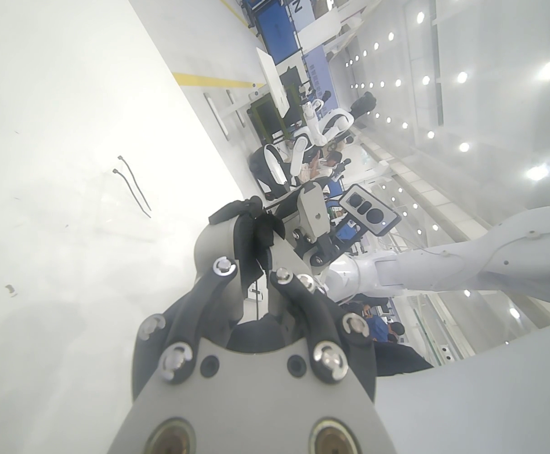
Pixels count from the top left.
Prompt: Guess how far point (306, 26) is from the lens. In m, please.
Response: 4.81 meters

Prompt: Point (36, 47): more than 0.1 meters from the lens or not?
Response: yes

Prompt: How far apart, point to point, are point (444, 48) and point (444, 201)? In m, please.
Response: 3.03 meters

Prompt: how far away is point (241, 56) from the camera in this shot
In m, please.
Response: 3.43 meters

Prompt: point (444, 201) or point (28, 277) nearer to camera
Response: point (28, 277)

